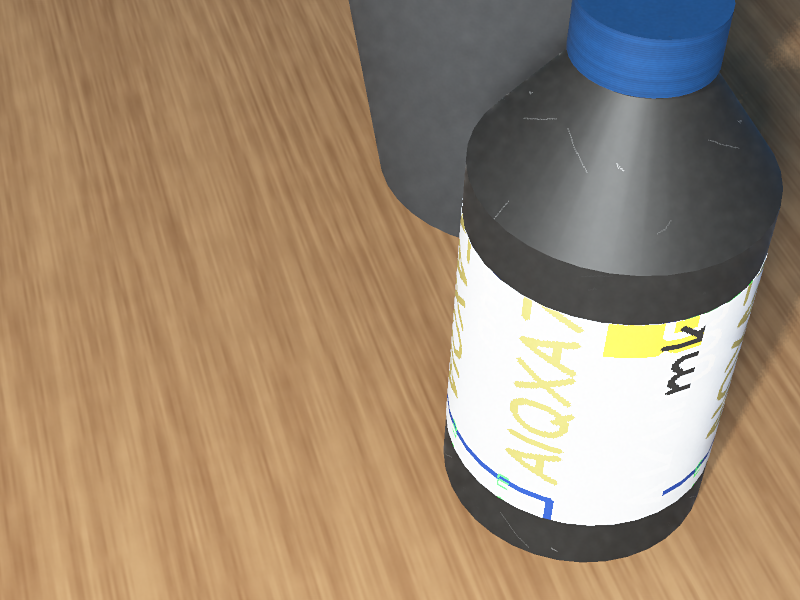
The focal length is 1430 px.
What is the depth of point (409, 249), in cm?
41.6
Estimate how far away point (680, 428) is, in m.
0.31
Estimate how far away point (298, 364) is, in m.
0.38
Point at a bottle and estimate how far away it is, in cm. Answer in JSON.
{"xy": [605, 282], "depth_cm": 27.5}
